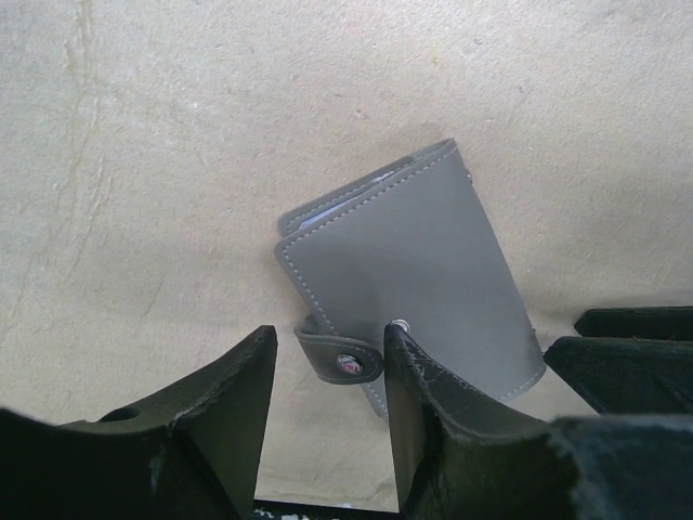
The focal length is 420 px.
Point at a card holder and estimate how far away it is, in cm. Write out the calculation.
Location: (397, 246)
Endpoints: (299, 343), (504, 257)
Size in pixels = √((504 - 299)² + (343 - 257)²) = 222 px
True size ≈ 8.7 cm
Distance = focal length × true size / size in pixels = 420 × 8.7 / 222 = 16.5 cm
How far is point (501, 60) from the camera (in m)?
0.157
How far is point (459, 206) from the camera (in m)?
0.154
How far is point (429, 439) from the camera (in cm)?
6.4
